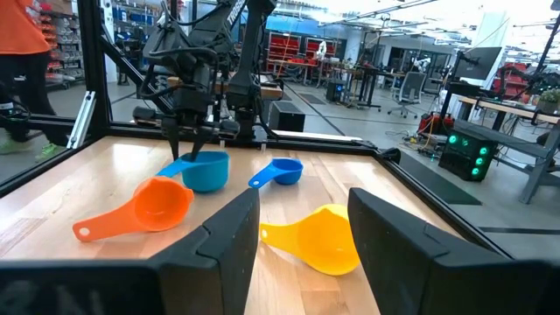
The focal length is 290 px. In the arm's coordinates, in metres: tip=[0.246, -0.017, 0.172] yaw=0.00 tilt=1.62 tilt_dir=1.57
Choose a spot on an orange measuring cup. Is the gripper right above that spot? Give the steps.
Orange measuring cup: at (152, 213)
Where the gripper would land: below the image
Gap right in the image ≈ -0.165 m
Gap up in the image ≈ 0.247 m
Image right, in the arm's axes = (cos(yaw), sin(yaw)) = (cos(0.00), sin(0.00)) = (1.000, 0.000)
Image up, in the arm's axes = (-sin(yaw), cos(yaw)) = (0.000, 1.000)
Move = gap right · image right + gap up · image up = -0.165 · (1.000, 0.000) + 0.247 · (0.000, 1.000) = (-0.165, 0.247) m
Goal = tip + move = (0.246, -0.017) + (-0.165, 0.247) = (0.081, 0.230) m
Distance to move = √((-0.165)² + 0.247²) = 0.297 m
Lined up (within 0.02 m)? 0.297 ≥ 0.02, so no
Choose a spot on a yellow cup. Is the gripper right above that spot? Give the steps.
Yellow cup: at (316, 239)
Where the gripper would land: below the image
Gap right in the image ≈ 0.053 m
Gap up in the image ≈ 0.204 m
Image right, in the arm's axes = (cos(yaw), sin(yaw)) = (cos(0.00), sin(0.00)) = (1.000, 0.000)
Image up, in the arm's axes = (-sin(yaw), cos(yaw)) = (0.000, 1.000)
Move = gap right · image right + gap up · image up = 0.053 · (1.000, 0.000) + 0.204 · (0.000, 1.000) = (0.053, 0.204) m
Goal = tip + move = (0.246, -0.017) + (0.053, 0.204) = (0.299, 0.187) m
Distance to move = √(0.053² + 0.204²) = 0.211 m
Lined up (within 0.02 m)? 0.211 ≥ 0.02, so no
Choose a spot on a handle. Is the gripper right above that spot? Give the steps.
Handle: at (114, 223)
Where the gripper would land: below the image
Gap right in the image ≈ -0.202 m
Gap up in the image ≈ 0.218 m
Image right, in the arm's axes = (cos(yaw), sin(yaw)) = (cos(0.00), sin(0.00)) = (1.000, 0.000)
Image up, in the arm's axes = (-sin(yaw), cos(yaw)) = (0.000, 1.000)
Move = gap right · image right + gap up · image up = -0.202 · (1.000, 0.000) + 0.218 · (0.000, 1.000) = (-0.202, 0.218) m
Goal = tip + move = (0.246, -0.017) + (-0.202, 0.218) = (0.044, 0.201) m
Distance to move = √((-0.202)² + 0.218²) = 0.297 m
Lined up (within 0.02 m)? 0.297 ≥ 0.02, so no
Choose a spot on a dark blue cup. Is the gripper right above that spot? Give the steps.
Dark blue cup: at (283, 171)
Where the gripper would land: below the image
Gap right in the image ≈ 0.014 m
Gap up in the image ≈ 0.416 m
Image right, in the arm's axes = (cos(yaw), sin(yaw)) = (cos(0.00), sin(0.00)) = (1.000, 0.000)
Image up, in the arm's axes = (-sin(yaw), cos(yaw)) = (0.000, 1.000)
Move = gap right · image right + gap up · image up = 0.014 · (1.000, 0.000) + 0.416 · (0.000, 1.000) = (0.014, 0.416) m
Goal = tip + move = (0.246, -0.017) + (0.014, 0.416) = (0.260, 0.399) m
Distance to move = √(0.014² + 0.416²) = 0.416 m
Lined up (within 0.02 m)? 0.416 ≥ 0.02, so no
